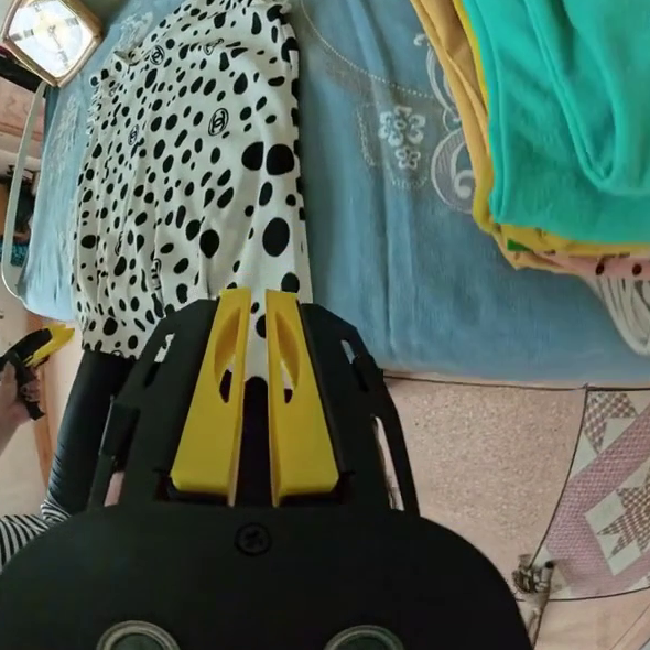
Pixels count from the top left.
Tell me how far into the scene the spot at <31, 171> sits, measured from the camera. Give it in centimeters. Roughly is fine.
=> 151
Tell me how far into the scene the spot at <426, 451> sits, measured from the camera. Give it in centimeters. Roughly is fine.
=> 86
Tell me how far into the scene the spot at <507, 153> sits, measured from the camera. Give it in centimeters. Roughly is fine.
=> 11
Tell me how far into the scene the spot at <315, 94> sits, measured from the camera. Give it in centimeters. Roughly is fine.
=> 27
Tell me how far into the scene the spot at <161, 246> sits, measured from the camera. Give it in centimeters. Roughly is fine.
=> 37
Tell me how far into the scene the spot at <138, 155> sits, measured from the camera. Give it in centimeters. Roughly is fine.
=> 41
